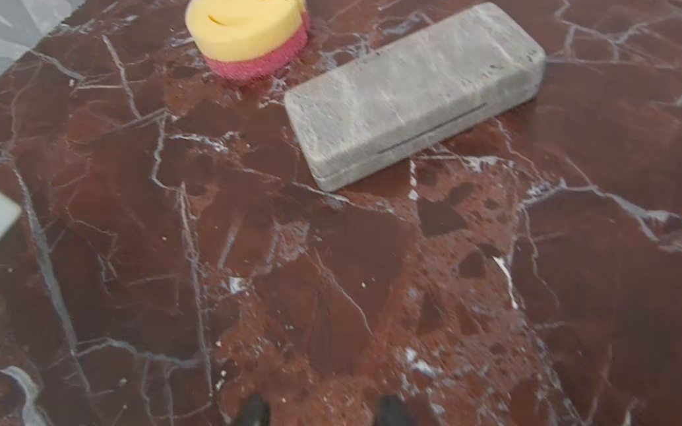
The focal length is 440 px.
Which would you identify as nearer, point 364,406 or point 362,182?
point 364,406

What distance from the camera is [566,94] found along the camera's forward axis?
29.8cm

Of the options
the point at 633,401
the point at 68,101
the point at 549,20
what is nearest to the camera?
the point at 633,401

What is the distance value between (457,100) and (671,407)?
0.170 m

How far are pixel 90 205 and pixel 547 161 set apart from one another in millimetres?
318

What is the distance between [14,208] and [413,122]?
204 millimetres

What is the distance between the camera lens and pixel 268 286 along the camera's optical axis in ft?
0.886

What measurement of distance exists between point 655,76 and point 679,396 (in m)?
0.184

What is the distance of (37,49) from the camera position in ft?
1.450

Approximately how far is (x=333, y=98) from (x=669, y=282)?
0.202 meters

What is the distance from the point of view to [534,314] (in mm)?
238

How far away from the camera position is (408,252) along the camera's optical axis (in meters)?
0.265

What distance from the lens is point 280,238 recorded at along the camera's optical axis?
0.284 m

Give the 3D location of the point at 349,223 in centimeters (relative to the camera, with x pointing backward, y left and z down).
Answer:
(-28.0, -0.4, 0.5)

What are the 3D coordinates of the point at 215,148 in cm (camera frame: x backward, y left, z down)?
(-33.0, 9.6, -4.7)

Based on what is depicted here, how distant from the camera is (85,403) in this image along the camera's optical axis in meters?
0.255

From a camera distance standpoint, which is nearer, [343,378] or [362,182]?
[343,378]

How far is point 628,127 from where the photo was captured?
27.8 cm

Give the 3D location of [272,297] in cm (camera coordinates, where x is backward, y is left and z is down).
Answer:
(-26.7, 4.2, 4.5)

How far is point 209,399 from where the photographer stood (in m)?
0.245

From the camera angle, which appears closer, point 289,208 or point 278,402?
point 278,402

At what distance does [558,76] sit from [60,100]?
1.378 ft

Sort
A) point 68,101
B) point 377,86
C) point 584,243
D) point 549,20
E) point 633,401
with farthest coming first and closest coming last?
point 68,101
point 549,20
point 377,86
point 584,243
point 633,401
